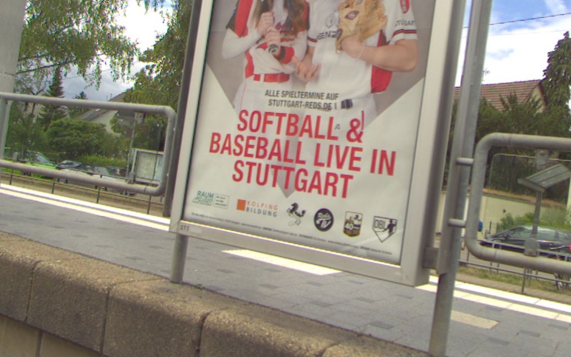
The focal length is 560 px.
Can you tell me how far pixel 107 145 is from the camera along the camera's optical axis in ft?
161

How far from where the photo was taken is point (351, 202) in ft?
7.90

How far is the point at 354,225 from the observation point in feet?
7.74

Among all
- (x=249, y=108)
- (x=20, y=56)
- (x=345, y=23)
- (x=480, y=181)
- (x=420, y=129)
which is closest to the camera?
(x=480, y=181)

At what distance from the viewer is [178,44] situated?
18.2m

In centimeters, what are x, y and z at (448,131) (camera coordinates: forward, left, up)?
(223, -65, 18)

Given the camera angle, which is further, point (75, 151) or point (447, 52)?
point (75, 151)

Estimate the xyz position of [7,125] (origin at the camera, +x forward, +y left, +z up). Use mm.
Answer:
(3770, 1823, 341)

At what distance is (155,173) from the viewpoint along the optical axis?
19967 millimetres

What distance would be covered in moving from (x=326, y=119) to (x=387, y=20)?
48cm

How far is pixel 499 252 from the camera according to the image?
210 cm

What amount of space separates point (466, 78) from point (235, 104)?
113 cm

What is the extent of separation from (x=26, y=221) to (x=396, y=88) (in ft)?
11.7

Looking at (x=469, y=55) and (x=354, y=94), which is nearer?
(x=469, y=55)

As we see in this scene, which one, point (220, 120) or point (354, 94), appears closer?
point (354, 94)

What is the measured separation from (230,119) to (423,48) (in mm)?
987

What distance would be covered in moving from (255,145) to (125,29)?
31.0 metres

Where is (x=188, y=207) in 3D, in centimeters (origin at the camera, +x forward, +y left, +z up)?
(282, 48, -14)

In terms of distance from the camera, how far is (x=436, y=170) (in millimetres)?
2179

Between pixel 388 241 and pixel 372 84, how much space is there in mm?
639

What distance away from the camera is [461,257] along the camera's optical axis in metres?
2.28

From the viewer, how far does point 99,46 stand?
26.6m

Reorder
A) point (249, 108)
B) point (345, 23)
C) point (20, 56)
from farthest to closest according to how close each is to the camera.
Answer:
point (20, 56)
point (249, 108)
point (345, 23)
